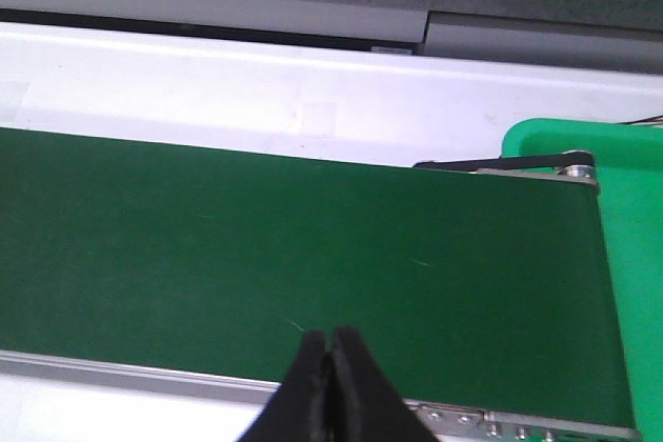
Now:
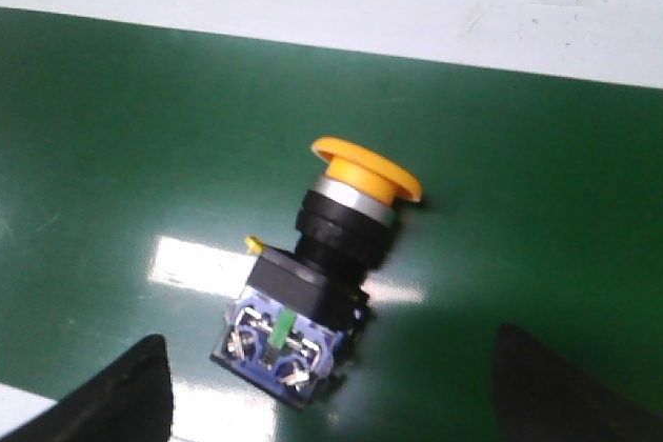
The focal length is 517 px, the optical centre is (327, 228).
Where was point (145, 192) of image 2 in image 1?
[45, 228]
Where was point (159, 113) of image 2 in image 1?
[59, 184]
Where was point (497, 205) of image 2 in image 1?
[259, 222]
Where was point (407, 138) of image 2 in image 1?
[211, 191]
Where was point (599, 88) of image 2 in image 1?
[310, 165]
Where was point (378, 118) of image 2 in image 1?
[195, 182]
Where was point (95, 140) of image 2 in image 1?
[13, 201]
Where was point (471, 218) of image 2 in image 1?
[245, 229]
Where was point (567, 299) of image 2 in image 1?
[295, 266]
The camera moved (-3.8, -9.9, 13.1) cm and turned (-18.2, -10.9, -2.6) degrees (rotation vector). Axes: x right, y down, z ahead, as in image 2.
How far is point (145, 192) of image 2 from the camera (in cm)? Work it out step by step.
Same point in image 1: (45, 228)
Lens distortion: small
Corrected for the turn = (45, 228) rotated by (18.2, 10.9, 2.6) degrees = (155, 54)
Shift in y = 54 − 192 = -138 px
Pixels from centre = 54 − 228 = -174 px
Depth = (focal length × move down − pixels from centre × move ahead) ÷ shift = (517 × (-9.9) − (-174) × 13.1) ÷ (-138) = (-5118.3 − (-2279.4)) ÷ (-138) = -2838.9 ÷ (-138) = 20.6 cm
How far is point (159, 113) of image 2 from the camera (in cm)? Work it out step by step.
Same point in image 1: (59, 184)
Lens distortion: small
Corrected for the turn = (59, 184) rotated by (18.2, 10.9, 2.6) degrees = (164, 8)
Shift in y = 8 − 113 = -105 px
Pixels from centre = 8 − 228 = -220 px
Depth = (focal length × move down − pixels from centre × move ahead) ÷ shift = (517 × (-9.9) − (-220) × 13.1) ÷ (-105) = (-5118.3 − (-2882)) ÷ (-105) = -2236.3 ÷ (-105) = 21.3 cm
